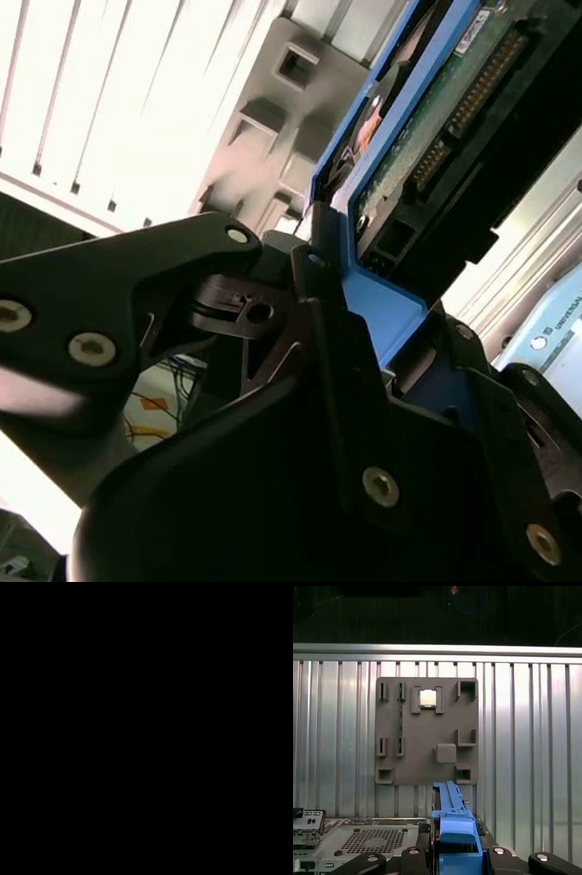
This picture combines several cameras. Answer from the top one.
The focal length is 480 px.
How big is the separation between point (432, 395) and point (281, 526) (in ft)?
0.200

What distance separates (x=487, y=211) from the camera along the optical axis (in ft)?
0.374

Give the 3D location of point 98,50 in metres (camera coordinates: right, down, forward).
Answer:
(-0.171, -0.215, 0.438)

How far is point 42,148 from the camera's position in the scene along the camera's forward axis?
0.493 m

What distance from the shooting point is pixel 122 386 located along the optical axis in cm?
7.0

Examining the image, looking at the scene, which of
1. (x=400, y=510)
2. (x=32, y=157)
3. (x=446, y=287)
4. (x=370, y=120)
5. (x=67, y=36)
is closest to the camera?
(x=400, y=510)

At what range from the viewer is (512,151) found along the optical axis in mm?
106

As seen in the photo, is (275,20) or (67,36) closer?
(275,20)

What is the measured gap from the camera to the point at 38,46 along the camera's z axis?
0.443m

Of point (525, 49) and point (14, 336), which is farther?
point (525, 49)

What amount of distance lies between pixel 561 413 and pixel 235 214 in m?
0.421

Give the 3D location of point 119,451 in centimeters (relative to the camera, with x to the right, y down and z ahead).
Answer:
(-2.5, 2.3, 7.2)

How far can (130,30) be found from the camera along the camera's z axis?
1.401ft

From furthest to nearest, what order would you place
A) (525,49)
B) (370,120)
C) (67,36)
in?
1. (67,36)
2. (370,120)
3. (525,49)

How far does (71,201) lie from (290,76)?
0.275 m

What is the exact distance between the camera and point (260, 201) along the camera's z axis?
486mm

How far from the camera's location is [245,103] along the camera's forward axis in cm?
44.0

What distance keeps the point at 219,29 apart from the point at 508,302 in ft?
1.335

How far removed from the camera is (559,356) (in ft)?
1.701

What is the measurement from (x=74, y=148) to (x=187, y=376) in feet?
3.653

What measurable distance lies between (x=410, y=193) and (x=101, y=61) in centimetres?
42.3

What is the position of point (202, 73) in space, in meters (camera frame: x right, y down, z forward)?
(-0.079, -0.197, 0.439)
